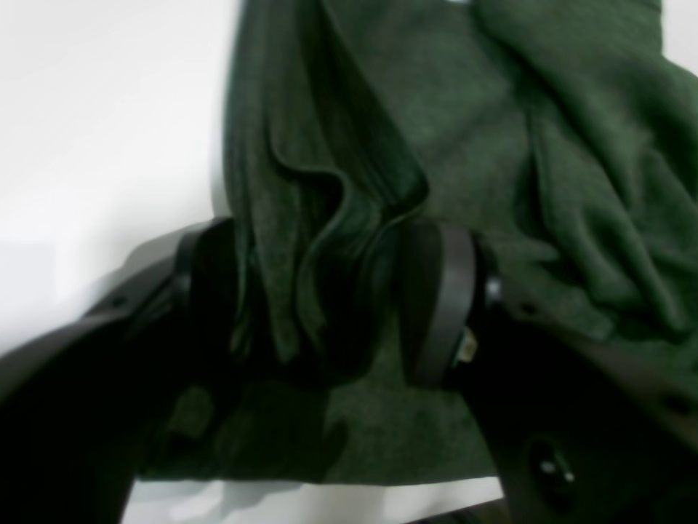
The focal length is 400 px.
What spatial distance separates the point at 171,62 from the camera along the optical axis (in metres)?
0.10

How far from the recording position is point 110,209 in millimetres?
98

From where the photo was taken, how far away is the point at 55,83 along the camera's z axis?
88 millimetres

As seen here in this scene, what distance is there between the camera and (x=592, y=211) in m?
0.14

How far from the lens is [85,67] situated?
8.9 centimetres

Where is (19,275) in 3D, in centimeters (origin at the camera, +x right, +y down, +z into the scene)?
(-8.2, 0.3, 9.4)

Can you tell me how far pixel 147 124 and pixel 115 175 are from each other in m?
0.01

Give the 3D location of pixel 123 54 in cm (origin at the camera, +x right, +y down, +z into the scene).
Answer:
(-5.3, -4.9, 9.1)

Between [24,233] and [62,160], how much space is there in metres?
0.02

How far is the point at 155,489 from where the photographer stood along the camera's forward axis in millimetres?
126

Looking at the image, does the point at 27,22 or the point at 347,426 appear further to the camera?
the point at 347,426

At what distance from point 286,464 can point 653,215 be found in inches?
6.47

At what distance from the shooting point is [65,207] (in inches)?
3.70

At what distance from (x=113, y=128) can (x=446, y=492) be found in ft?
0.58

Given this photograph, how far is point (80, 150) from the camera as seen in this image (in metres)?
0.09

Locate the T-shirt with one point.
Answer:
[585, 183]

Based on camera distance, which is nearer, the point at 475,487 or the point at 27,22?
the point at 27,22
